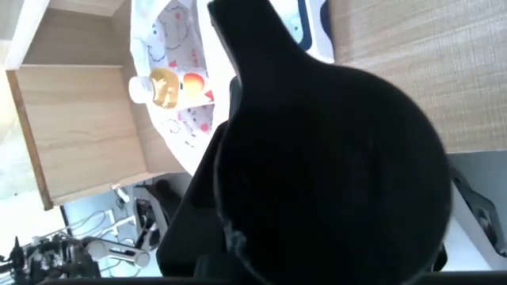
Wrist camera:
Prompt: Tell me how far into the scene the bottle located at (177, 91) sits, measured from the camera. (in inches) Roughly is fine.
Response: Roughly 16 inches from the viewpoint.

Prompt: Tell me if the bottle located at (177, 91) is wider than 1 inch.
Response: Yep.

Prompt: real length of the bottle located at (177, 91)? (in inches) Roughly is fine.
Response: I'd say 5 inches.

